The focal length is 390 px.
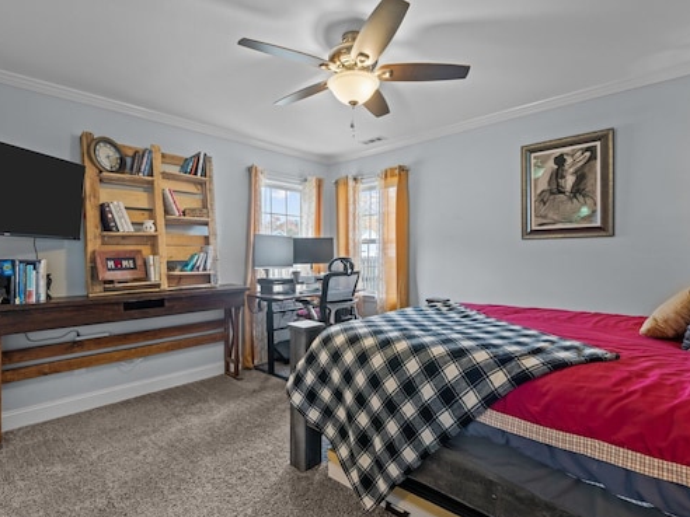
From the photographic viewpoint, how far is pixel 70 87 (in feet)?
9.38

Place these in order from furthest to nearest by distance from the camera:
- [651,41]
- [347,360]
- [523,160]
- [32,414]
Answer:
[523,160]
[32,414]
[651,41]
[347,360]

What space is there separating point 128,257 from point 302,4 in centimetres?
233

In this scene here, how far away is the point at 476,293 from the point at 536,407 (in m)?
2.45

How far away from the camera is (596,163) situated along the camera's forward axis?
2.91 metres

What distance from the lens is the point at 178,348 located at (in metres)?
3.45

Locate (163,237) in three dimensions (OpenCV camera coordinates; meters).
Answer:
(-1.55, -0.18, 3.33)

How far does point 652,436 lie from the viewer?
1049mm

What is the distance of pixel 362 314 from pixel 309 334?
2578 millimetres

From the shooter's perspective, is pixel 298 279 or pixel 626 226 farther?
pixel 298 279

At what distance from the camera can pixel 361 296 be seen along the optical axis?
453 centimetres

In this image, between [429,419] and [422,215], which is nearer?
[429,419]

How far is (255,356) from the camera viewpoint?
13.2ft

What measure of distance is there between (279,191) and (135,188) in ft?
5.22

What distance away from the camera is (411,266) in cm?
417

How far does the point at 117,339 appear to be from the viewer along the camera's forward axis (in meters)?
3.10

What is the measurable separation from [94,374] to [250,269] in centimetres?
158

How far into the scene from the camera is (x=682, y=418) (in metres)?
1.05

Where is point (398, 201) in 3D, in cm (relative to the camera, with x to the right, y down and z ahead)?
(58, -62, 414)

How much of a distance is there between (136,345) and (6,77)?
2114 mm

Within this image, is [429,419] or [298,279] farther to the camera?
[298,279]

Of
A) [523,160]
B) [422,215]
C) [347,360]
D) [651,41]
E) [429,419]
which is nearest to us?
[429,419]

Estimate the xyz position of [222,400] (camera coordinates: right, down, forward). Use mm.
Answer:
(-979, 1131, 3122)
